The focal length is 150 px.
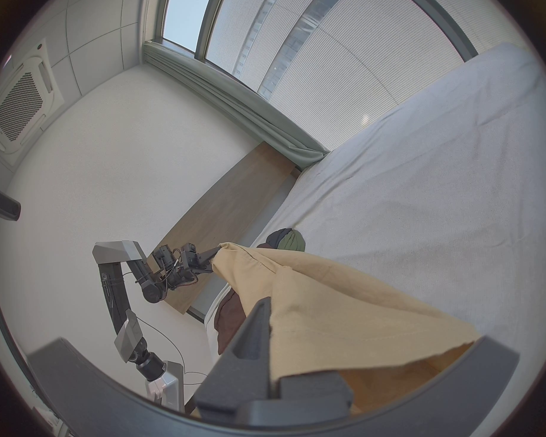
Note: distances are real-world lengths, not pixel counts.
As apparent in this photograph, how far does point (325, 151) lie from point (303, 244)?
98.1 centimetres

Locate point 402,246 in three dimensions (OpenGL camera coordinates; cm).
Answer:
(22.6, -4.8, -21.7)

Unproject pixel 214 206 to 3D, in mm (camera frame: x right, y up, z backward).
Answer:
(-405, 86, -1032)

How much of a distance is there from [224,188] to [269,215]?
0.400m

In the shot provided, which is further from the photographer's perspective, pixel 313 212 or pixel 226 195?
pixel 226 195

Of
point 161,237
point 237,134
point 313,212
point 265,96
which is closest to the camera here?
point 313,212

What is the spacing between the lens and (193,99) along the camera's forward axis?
120.3 cm

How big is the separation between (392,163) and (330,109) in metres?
0.887

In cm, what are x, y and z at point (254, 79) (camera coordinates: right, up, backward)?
(-16.0, 119.7, -104.0)

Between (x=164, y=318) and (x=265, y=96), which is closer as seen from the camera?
(x=164, y=318)

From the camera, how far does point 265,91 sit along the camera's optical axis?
3.580ft

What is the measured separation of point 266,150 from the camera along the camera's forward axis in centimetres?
134.0

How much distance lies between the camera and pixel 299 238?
54.2cm

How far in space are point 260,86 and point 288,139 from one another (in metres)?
0.545

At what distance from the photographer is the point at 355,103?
2.799 feet

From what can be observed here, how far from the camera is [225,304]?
560 millimetres

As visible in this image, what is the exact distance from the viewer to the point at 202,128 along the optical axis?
1183 millimetres

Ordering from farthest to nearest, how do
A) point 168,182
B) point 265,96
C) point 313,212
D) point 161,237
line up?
point 265,96, point 168,182, point 161,237, point 313,212

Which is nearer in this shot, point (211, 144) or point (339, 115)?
point (339, 115)

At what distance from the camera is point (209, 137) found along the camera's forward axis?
1189 millimetres

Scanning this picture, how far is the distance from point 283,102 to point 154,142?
111.4cm

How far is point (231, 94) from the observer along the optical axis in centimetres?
106.9

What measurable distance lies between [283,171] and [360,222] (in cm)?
110.5
